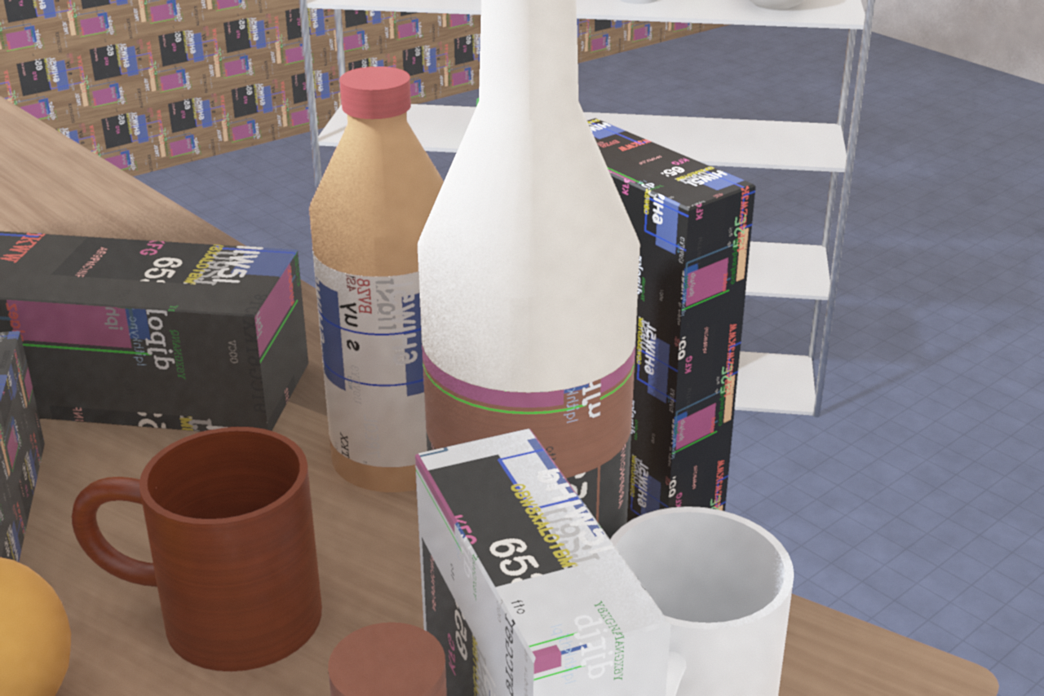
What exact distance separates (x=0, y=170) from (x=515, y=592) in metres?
0.784

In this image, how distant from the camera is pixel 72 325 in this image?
2.191 ft

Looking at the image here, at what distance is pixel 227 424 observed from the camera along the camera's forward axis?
68.5cm

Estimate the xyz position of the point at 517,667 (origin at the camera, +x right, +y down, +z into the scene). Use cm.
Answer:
(-0.1, 7.8, 32.7)

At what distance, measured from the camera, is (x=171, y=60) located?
2.981 metres

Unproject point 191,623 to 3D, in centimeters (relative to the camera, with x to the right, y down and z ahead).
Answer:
(-13.2, 11.0, 53.2)

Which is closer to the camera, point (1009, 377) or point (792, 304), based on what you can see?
point (1009, 377)

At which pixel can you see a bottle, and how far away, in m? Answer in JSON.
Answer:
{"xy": [373, 282], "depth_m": 0.588}

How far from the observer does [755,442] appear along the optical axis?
2119 mm

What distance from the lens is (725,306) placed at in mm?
517

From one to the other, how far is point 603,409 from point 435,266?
3.01 inches

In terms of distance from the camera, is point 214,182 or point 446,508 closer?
point 446,508

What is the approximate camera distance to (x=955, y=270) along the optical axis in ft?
8.622

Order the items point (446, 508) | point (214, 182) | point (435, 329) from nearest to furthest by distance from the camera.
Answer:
point (446, 508), point (435, 329), point (214, 182)

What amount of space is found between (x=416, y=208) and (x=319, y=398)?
0.176 meters

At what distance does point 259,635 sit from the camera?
536 mm

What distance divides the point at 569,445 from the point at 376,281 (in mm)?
165

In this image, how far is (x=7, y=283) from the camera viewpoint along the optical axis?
679mm
